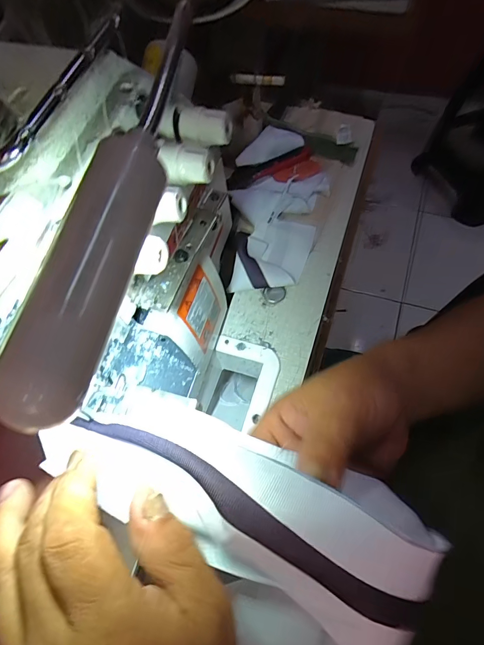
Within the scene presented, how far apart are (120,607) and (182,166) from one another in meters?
0.19

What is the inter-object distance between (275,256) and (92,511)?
0.975ft

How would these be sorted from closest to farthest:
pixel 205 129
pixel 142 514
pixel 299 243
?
pixel 142 514 → pixel 205 129 → pixel 299 243

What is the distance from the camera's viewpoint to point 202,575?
16.2 centimetres

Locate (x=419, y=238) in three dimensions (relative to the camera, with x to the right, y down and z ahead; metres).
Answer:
(0.698, -0.328, 1.474)

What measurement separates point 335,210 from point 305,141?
0.10m

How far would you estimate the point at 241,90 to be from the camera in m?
0.42

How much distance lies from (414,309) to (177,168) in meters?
1.17

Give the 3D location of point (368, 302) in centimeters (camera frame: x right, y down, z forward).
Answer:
(41.8, -6.6, 122.8)

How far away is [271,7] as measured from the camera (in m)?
0.67

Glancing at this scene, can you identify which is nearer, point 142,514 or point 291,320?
point 142,514

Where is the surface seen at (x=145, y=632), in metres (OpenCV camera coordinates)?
(-0.036, 0.116, 0.136)

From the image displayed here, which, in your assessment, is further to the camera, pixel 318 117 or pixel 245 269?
pixel 318 117

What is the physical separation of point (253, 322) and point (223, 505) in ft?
0.71

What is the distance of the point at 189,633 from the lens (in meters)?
0.14

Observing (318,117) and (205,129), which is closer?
(205,129)

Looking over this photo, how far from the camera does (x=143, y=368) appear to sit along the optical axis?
0.26 meters

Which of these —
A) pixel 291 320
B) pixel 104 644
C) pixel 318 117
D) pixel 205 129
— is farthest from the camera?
pixel 318 117

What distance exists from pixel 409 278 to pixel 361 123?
124.2 centimetres

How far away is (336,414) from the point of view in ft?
0.66

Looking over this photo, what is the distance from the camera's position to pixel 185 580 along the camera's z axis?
157 mm

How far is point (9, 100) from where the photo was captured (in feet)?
0.65

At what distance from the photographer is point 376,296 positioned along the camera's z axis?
1.24m
